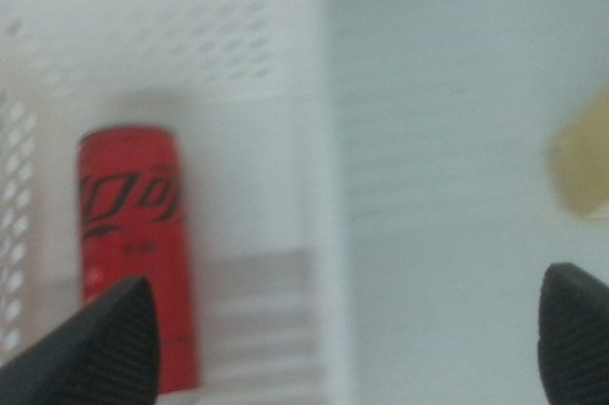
> How deep is the red can at 134,248 relative to the fingertips, in the gripper's pointing direction in mm? Leave out the unit.
167
> So is the red can at 134,248 left of the fingers, or right of them?
left
